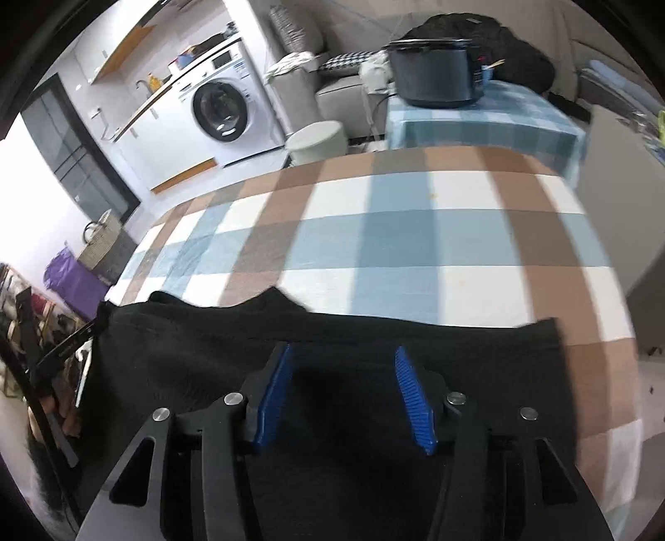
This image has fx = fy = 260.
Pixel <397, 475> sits 10.5 cm from the camera.
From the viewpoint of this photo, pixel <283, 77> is 96.7 cm away.
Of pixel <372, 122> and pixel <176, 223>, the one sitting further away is pixel <372, 122>.
